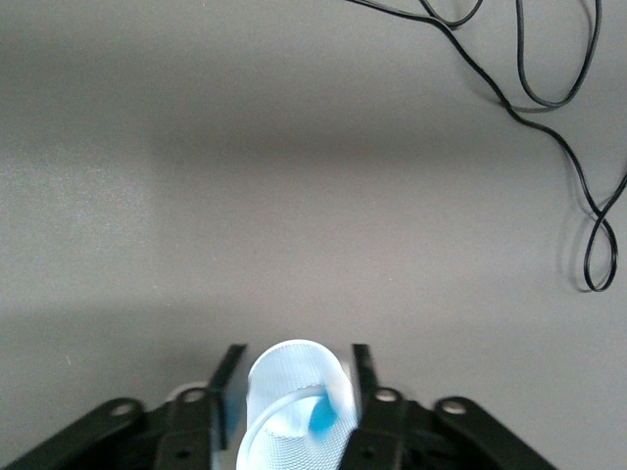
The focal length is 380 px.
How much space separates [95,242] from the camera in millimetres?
287

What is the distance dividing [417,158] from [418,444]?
27.1cm

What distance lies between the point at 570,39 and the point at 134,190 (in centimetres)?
42.5

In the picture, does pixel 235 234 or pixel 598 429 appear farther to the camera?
pixel 598 429

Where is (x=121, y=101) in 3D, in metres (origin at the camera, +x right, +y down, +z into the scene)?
(-0.151, -0.105, 0.292)

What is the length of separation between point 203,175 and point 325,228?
0.354 ft

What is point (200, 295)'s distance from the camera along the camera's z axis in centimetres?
30.1

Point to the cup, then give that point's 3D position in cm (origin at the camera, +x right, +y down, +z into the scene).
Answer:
(294, 392), at (-1.3, 9.5, 23.0)

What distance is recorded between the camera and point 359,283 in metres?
0.32

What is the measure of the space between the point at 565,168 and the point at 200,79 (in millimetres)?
344

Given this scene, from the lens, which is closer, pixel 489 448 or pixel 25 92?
pixel 489 448

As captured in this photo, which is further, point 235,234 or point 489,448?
point 235,234

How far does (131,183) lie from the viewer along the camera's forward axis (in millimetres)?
292

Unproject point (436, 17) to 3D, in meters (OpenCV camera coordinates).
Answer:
(0.109, -0.198, 0.339)

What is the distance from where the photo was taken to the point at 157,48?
11.69 inches

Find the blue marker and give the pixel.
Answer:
[323,416]

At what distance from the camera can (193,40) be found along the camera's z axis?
0.30 m

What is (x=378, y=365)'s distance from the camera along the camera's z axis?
32.6 cm

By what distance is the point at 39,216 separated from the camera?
0.921 ft
